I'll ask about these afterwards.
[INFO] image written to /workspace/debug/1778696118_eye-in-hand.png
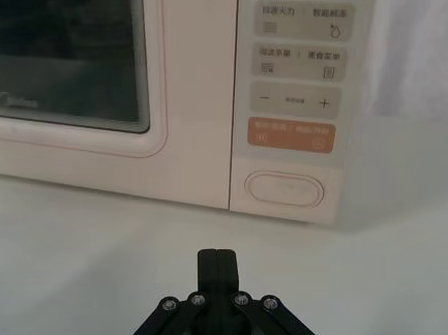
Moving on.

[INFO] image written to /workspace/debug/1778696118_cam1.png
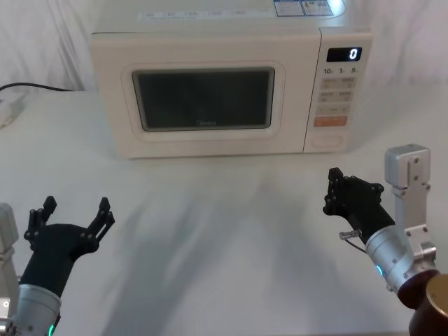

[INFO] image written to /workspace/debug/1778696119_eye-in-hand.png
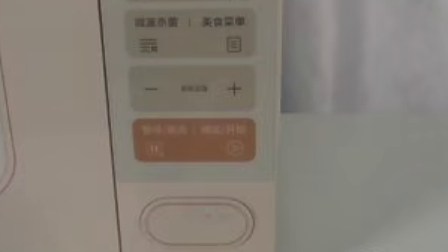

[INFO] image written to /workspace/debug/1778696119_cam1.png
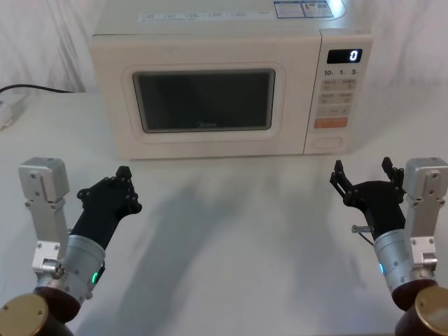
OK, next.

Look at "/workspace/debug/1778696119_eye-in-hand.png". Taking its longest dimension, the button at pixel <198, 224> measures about 5.7 cm.
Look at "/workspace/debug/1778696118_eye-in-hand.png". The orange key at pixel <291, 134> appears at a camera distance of 27.8 cm.
